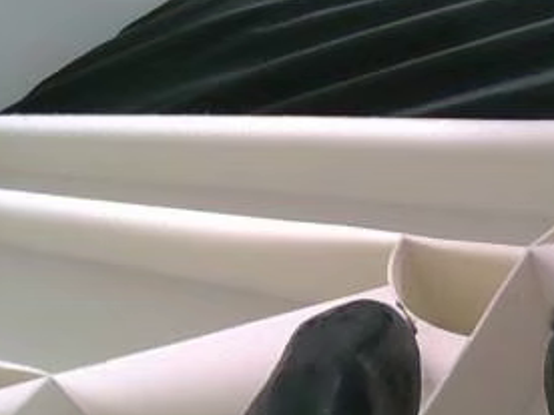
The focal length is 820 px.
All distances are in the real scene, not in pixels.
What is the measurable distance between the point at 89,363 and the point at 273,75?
207 mm

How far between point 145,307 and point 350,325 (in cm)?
19.4

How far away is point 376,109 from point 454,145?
0.345ft

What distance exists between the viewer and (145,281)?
0.29 metres

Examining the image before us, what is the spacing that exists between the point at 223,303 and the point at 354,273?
0.05 m

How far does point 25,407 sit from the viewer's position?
238 millimetres

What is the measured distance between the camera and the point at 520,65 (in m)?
0.34

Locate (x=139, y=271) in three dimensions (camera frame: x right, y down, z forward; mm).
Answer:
(-48, 24, 296)

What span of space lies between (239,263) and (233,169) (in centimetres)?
6.4

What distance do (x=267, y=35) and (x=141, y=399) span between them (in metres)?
0.28

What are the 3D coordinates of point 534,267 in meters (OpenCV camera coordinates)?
(0.064, 0.015, 0.192)

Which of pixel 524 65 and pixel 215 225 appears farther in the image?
pixel 524 65

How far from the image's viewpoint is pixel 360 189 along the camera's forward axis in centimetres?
28.0

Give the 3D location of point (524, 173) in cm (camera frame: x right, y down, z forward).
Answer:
(7.6, -1.0, 24.0)

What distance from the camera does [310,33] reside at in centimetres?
45.4

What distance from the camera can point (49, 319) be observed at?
0.29 metres

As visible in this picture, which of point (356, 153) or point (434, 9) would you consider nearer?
point (356, 153)

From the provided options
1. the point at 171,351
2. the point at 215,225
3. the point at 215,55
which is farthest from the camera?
the point at 215,55

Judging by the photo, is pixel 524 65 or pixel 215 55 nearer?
pixel 524 65

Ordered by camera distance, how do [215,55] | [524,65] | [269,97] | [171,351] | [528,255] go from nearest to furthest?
1. [528,255]
2. [171,351]
3. [524,65]
4. [269,97]
5. [215,55]

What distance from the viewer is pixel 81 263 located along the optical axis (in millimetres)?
320

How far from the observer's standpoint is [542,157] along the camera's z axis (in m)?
0.23

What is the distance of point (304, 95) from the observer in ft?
1.28
